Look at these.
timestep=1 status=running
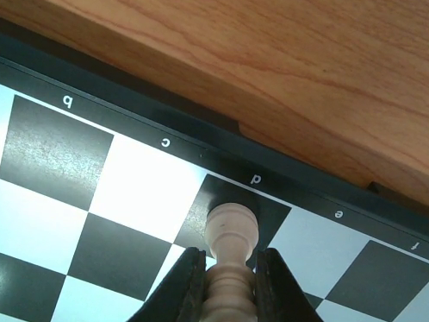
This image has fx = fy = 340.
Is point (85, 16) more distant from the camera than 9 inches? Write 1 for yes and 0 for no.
0
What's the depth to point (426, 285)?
Looks like 5.0 inches.
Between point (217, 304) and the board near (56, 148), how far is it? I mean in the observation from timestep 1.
That's roughly 2.8 inches.
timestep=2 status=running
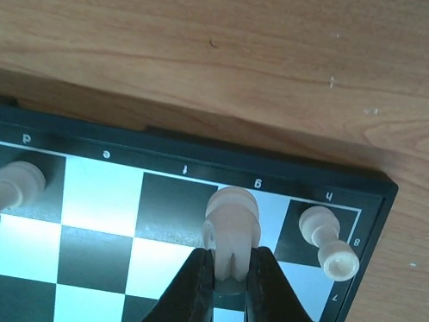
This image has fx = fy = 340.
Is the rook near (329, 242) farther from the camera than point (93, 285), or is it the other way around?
I'd go with point (93, 285).
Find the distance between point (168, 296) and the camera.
About 2.5 inches from the camera.
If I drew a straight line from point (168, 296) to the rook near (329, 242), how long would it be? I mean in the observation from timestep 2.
Around 3.2 inches.
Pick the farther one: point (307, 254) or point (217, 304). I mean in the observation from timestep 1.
Point (307, 254) lies farther out.
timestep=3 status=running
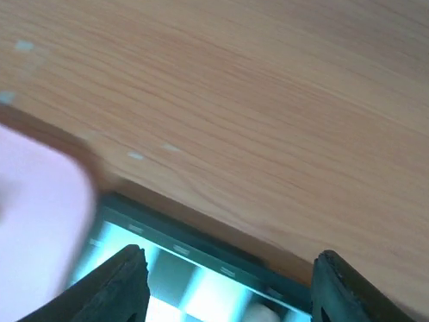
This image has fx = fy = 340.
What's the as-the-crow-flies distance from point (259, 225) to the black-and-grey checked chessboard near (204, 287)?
Around 2.1 inches.
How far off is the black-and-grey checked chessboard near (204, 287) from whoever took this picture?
Roughly 8.4 inches.
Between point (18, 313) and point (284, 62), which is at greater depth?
I'd go with point (18, 313).
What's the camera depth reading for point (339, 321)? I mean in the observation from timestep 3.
The depth is 2.8 inches.
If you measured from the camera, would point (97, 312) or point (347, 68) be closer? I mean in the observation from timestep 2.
The closer one is point (347, 68).
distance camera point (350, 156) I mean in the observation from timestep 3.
The camera is 8.3 inches from point (350, 156).
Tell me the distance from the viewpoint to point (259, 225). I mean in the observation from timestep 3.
Somewhere near 8.7 inches.
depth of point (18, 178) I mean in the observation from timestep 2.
Depth: 5.2 inches.
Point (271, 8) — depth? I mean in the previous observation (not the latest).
Depth: 5.3 inches.
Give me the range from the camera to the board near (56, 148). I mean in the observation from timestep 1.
4.3 inches, roughly.
